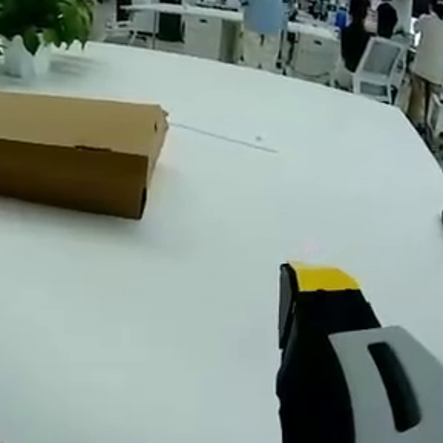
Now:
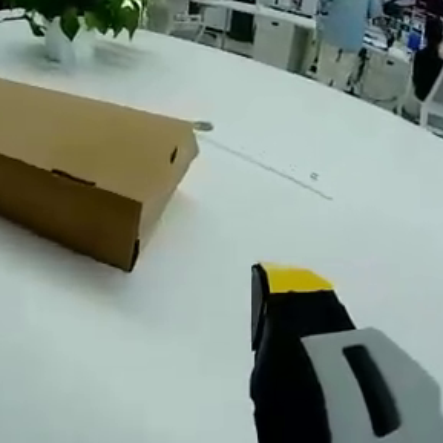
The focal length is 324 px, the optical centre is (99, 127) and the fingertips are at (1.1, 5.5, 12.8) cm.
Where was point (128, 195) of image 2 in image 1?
[138, 153]
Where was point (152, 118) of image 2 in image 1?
[131, 106]
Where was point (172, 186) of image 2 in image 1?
[158, 150]
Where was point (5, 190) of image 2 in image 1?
[23, 176]
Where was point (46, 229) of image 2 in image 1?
[61, 200]
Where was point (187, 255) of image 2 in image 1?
[176, 203]
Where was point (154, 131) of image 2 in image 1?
[136, 113]
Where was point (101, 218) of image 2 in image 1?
[113, 179]
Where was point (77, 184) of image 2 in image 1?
[95, 153]
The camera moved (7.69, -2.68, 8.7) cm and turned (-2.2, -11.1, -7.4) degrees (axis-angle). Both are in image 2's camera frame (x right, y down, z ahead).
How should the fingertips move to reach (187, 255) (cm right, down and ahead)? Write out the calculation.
In image 1: (176, 203)
Lens distortion: too large to triangulate
Depth ≈ 29.3 cm
Right of the camera ≈ 8.7 cm
Down from the camera ≈ 12.6 cm
From the fingertips = (right, down, depth) - fingertips = (8.7, 12.6, 29.3) - (1.1, 5.5, 12.8) = (7.6, 7.1, 16.5) cm
Between the fingers? no
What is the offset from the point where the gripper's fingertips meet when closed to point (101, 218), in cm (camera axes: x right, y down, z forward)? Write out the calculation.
In image 1: (113, 179)
Lens distortion: small
Corrected for the turn = (113, 179) rotated by (2.2, 11.1, 7.4) degrees = (171, 173)
Disparity in x = 171 - 101 = 70 px
Pixels from centre = 171 - 99 = 72 px
Depth = (focal length * move right - pixels from centre * move ahead) / disparity = (324 * 7.69 - 72 * 8.7) / 70 = (2491.56 - 626.4) / 70 = 1865.16 / 70 = 26.6 cm
Right of the camera ≈ 0.2 cm
Down from the camera ≈ 7.7 cm
From the fingertips = (right, down, depth) - fingertips = (0.2, 7.7, 26.6) - (1.1, 5.5, 12.8) = (-0.9, 2.2, 13.8) cm
Between the fingers? no
